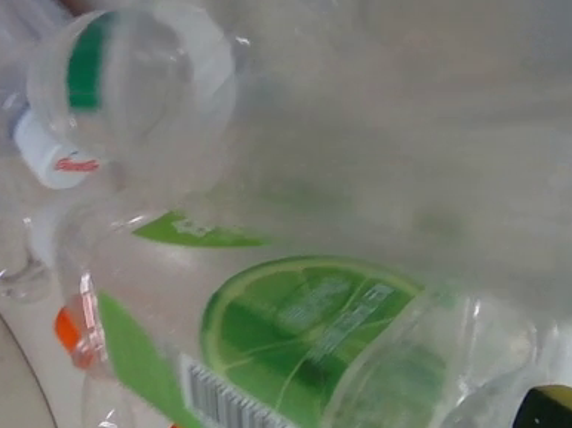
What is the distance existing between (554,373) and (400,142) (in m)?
0.06

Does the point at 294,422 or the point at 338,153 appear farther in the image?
the point at 338,153

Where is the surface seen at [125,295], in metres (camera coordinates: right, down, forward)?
(-0.040, 0.020, 0.142)

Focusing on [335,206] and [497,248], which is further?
[335,206]

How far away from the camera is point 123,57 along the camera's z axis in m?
0.15

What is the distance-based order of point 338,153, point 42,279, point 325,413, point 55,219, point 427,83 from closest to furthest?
point 325,413 < point 427,83 < point 338,153 < point 55,219 < point 42,279

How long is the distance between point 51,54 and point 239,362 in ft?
0.31

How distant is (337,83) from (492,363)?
0.259 ft

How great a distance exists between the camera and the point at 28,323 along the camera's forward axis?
0.35 metres

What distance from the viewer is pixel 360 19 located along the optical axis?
0.14m

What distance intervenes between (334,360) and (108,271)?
0.217ft

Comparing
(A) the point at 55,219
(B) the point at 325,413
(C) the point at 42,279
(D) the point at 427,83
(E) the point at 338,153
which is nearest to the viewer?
(B) the point at 325,413

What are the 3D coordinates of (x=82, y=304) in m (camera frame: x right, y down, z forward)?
(-0.056, 0.025, 0.157)

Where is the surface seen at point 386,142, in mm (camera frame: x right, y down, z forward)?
(24, -17, 145)

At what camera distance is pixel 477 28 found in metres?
0.12

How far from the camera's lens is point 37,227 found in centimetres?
19.7

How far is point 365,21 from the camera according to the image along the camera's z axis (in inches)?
5.38

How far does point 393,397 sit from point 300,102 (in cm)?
7.8

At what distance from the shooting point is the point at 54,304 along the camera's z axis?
31.4 centimetres

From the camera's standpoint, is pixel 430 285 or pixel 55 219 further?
pixel 55 219

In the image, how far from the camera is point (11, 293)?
9.31 inches

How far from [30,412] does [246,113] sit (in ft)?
0.97

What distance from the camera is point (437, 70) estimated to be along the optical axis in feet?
0.43
